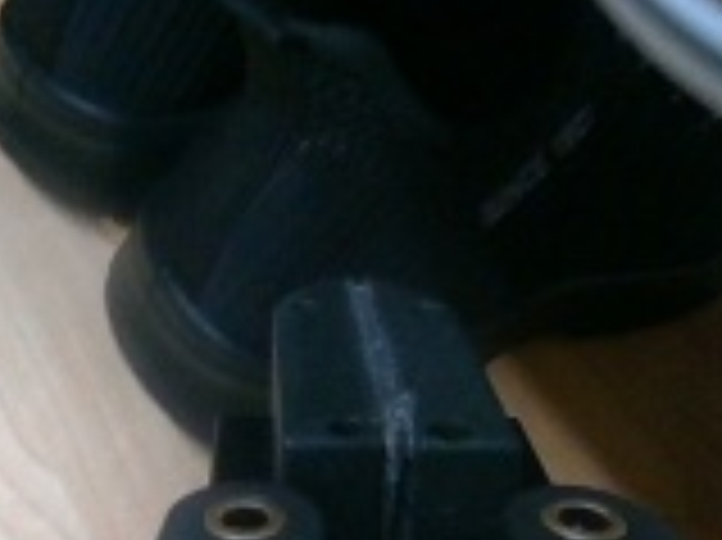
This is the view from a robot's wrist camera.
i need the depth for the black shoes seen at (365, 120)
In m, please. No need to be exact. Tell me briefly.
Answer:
0.20 meters from the camera.
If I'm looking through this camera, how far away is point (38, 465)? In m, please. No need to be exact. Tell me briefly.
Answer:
Roughly 0.26 meters from the viewpoint.
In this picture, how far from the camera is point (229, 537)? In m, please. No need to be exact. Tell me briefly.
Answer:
It's roughly 0.07 meters from the lens.
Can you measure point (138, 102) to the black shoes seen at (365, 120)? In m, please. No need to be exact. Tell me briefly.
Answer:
roughly 0.09 meters
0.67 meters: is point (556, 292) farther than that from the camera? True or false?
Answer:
False.
